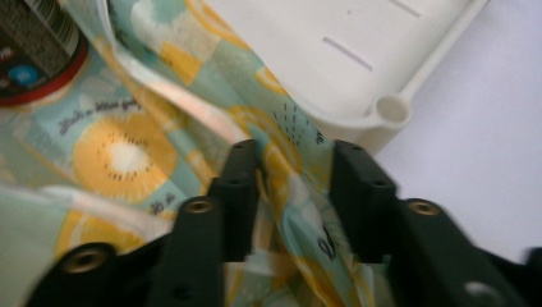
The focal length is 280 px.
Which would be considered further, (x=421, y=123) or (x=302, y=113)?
(x=421, y=123)

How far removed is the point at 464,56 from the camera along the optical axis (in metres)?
0.173

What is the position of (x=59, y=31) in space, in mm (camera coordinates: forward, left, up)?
(132, 101, 59)

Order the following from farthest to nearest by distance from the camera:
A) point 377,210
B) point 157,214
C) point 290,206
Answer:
point 157,214 → point 290,206 → point 377,210

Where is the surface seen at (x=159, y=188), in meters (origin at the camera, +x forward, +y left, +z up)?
(0.125, 0.050, -0.016)

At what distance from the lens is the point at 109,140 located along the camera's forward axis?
13.2 cm

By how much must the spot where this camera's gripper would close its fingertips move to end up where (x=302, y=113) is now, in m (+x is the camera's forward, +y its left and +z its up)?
(-0.023, -0.001, 0.019)

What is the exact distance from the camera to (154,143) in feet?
0.431

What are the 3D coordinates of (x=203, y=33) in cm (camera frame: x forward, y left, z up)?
(10.1, 2.4, 4.4)

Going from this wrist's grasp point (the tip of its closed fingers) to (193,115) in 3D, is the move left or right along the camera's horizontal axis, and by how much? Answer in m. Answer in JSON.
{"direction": "left", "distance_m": 0.039}

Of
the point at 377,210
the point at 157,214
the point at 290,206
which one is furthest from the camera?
the point at 157,214

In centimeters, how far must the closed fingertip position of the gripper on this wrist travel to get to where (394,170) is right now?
5.8

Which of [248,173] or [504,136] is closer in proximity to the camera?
[248,173]

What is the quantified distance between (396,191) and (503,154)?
0.119 meters

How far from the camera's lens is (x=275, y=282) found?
0.094 meters

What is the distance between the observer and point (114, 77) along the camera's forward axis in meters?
0.149

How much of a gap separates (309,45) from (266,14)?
36mm

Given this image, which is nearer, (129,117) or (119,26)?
(119,26)

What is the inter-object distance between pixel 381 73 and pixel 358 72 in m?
0.014

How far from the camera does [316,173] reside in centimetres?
9.7

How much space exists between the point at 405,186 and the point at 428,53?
0.091m

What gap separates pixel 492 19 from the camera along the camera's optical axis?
0.624ft

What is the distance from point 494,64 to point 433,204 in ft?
0.518

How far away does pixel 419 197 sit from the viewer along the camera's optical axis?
0.132 metres

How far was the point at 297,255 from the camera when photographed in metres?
0.089

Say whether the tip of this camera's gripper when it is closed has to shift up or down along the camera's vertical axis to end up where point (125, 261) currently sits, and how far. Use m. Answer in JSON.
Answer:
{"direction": "down", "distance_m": 0.017}

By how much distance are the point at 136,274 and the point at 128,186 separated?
74 mm
